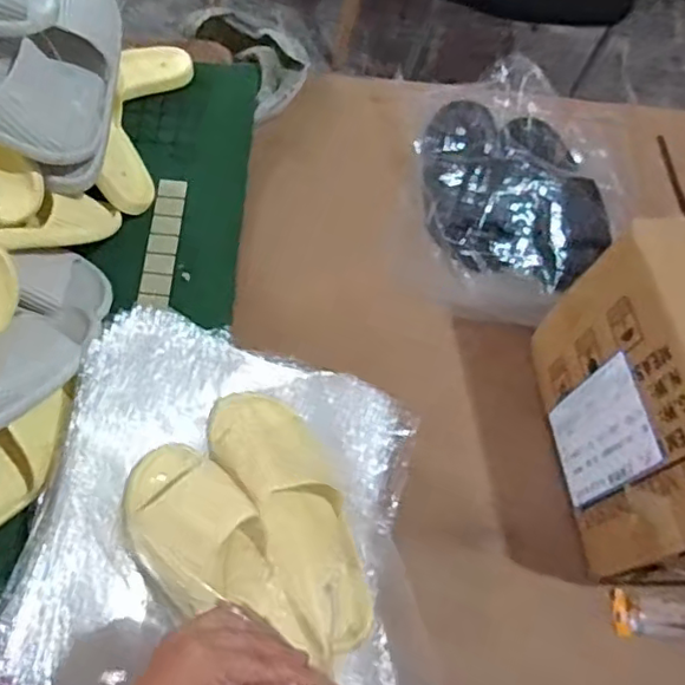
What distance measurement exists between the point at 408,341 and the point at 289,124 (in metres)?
0.355

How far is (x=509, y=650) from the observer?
74.3cm

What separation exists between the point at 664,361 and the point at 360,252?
371 mm

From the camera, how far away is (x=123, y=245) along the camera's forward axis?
2.663 feet

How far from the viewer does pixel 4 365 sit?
1.974 ft

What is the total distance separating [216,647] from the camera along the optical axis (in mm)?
418

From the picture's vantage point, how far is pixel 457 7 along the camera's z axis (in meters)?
1.911

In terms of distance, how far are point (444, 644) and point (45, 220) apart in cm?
62.0

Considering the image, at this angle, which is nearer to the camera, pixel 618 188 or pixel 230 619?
pixel 230 619

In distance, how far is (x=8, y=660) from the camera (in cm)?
52.3

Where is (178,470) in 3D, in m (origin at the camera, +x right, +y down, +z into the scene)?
(-0.157, 0.122, 0.624)

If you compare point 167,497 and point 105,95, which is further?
point 105,95

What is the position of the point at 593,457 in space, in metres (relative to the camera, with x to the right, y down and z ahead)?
(0.236, 0.116, 0.760)

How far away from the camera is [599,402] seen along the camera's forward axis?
0.745m

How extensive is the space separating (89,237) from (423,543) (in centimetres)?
51.5

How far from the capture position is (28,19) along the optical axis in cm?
62.5

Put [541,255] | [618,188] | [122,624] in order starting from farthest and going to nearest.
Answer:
[618,188], [541,255], [122,624]

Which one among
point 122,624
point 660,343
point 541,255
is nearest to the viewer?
point 122,624

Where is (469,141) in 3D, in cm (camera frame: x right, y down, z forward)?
(15.4, -26.6, 97.0)

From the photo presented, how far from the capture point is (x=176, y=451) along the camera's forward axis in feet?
2.078

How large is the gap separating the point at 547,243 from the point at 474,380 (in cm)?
19.5

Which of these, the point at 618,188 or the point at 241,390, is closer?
the point at 241,390

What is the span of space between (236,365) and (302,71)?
511 mm
